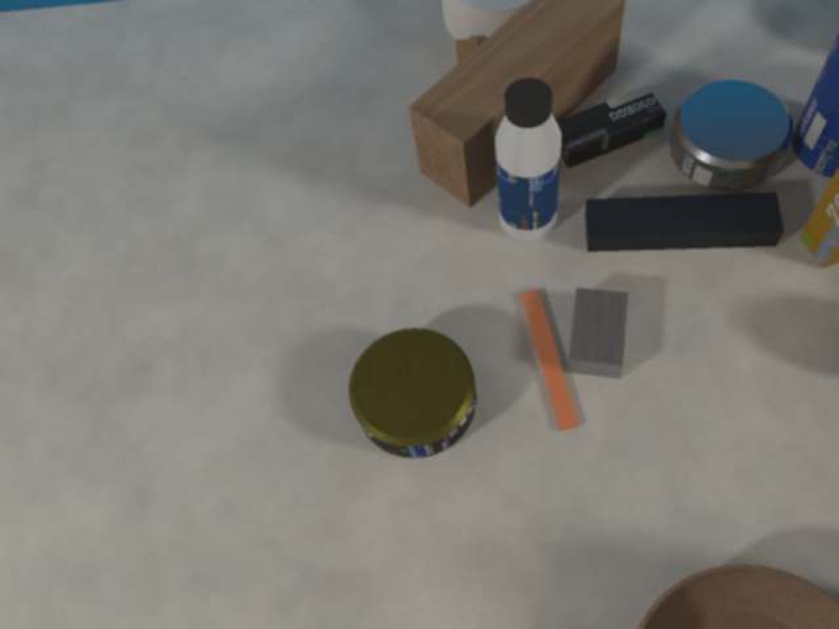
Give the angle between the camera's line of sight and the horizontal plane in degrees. 62
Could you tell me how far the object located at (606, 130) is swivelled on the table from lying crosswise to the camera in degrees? 21
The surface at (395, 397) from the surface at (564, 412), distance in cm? 11.6
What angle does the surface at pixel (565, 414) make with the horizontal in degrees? 0
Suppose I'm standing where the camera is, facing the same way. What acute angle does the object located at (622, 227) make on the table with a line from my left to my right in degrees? 2
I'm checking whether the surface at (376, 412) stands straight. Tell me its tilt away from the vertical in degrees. 90
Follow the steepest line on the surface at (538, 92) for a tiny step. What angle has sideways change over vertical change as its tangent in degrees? 90
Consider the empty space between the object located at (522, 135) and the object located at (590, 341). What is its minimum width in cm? 5.9
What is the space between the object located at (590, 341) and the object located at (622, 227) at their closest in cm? 4.2
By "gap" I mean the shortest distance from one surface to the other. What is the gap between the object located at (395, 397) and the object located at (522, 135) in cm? 10.7
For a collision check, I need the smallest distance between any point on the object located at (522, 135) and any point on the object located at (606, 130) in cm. 3.2
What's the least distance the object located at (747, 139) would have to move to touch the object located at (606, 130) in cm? 0.6
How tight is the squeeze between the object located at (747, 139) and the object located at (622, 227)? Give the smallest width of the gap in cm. 1.4
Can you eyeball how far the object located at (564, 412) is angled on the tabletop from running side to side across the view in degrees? 79
